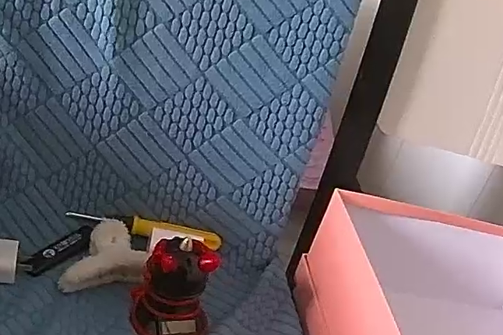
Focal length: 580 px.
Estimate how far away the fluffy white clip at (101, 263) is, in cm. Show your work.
Actual size ≈ 5.7 cm
Opposite edges: (96, 227), (104, 285)
Apparent size = √((104 − 96)² + (285 − 227)²) = 59 px
Distance = focal length × actual size / apparent size = 580 × 5.7 / 59 = 56.0 cm
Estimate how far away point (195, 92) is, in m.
0.530
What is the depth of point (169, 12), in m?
0.485
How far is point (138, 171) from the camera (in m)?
0.567
